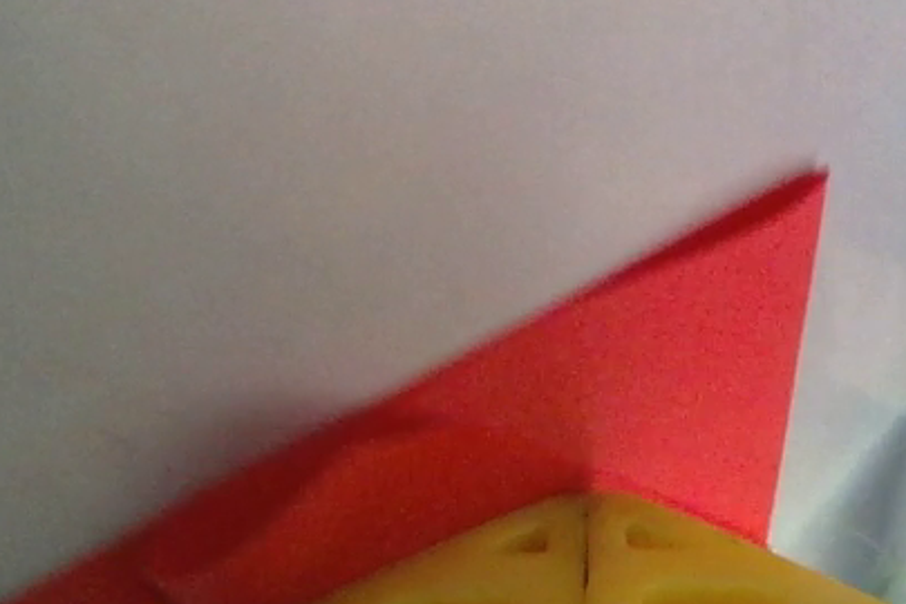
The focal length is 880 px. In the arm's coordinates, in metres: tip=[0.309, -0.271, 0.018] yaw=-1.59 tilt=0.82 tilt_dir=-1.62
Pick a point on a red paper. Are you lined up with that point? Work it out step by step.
Red paper: at (652, 385)
Going straight down, the gripper lands at: (570, 527)
Error right in the image ~ 0.011 m
Error up in the image ~ 0.014 m
Image right, in the arm's axes = (cos(yaw), sin(yaw)) = (cos(-1.59), sin(-1.59)) = (-0.019, -1.000)
Image up, in the arm's axes = (-sin(yaw), cos(yaw)) = (1.000, -0.019)
Move = error right * image right + error up * image up = 0.011 * (-0.019, -1.000) + 0.014 * (1.000, -0.019) = (0.014, -0.011) m
Goal = tip + move = (0.309, -0.271) + (0.014, -0.011) = (0.323, -0.282) m
Distance to move = sqrt(0.014**2 + (-0.011)**2) = 0.018 m
Lined up (within 0.02 m)? 0.018 < 0.02, so yes
